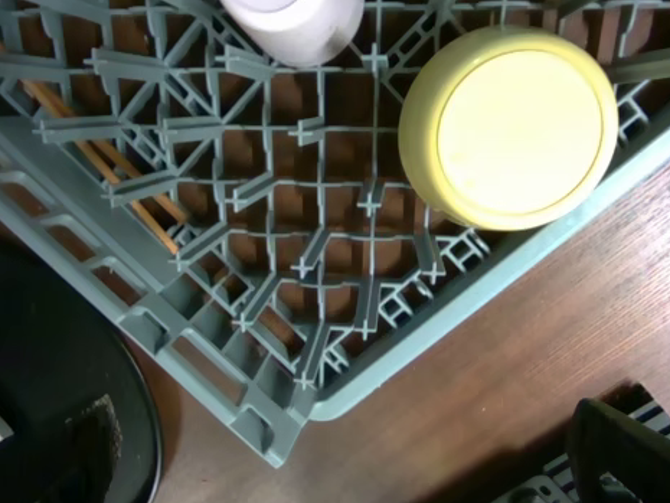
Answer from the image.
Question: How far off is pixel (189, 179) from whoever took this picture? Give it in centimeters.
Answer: Close to 34.5 centimeters.

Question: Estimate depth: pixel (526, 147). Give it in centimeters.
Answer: 24.1 centimeters from the camera.

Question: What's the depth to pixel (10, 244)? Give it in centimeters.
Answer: 40.0 centimeters, roughly.

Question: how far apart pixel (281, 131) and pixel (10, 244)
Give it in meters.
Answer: Roughly 0.261 meters.

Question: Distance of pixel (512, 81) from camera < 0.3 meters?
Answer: yes

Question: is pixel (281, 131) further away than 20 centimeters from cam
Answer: yes

